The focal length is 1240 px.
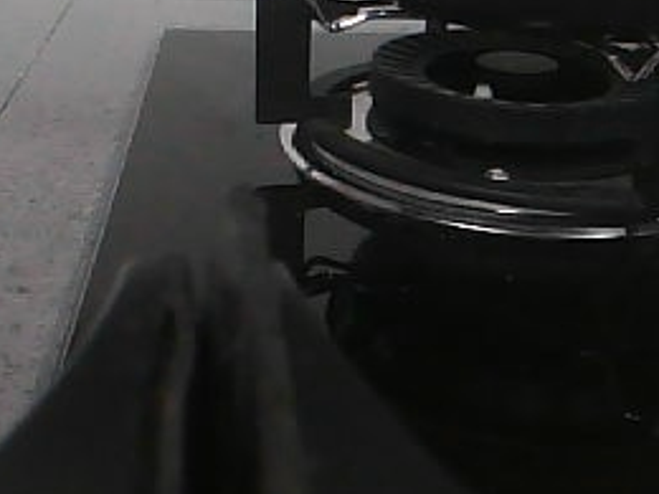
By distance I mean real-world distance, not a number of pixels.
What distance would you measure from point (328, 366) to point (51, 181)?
36.4cm

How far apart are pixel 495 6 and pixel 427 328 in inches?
4.26

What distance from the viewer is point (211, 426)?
0.361 ft

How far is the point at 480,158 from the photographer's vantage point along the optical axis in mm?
430

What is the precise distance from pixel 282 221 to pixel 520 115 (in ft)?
0.289

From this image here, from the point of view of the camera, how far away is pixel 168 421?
0.091 meters

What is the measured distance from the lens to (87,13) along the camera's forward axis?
0.681 m

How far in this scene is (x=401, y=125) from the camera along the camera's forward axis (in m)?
0.447

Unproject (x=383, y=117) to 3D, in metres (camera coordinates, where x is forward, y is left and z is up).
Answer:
(0.456, -0.020, 0.047)

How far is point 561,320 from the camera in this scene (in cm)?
36.4

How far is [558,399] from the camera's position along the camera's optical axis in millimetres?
327

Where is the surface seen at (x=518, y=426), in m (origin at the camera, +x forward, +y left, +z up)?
(0.314, -0.045, -0.042)

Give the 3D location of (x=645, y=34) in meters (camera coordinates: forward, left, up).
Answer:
(0.400, -0.100, 0.068)

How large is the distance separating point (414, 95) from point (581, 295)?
0.100m

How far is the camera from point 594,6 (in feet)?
1.276

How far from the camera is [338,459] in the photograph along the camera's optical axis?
8.5cm

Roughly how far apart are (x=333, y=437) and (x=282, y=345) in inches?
0.66
